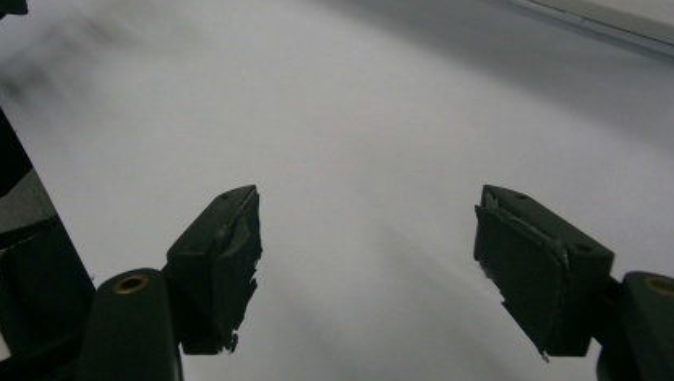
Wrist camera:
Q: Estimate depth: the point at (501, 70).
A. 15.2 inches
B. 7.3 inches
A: B
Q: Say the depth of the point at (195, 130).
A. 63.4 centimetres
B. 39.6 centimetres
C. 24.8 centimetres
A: C
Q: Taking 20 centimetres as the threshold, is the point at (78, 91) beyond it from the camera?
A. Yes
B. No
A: A
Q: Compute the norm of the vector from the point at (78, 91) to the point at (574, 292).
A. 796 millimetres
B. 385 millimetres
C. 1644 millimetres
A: B
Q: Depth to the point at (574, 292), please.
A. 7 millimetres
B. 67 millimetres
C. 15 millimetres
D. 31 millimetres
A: B
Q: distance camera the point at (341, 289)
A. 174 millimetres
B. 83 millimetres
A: A
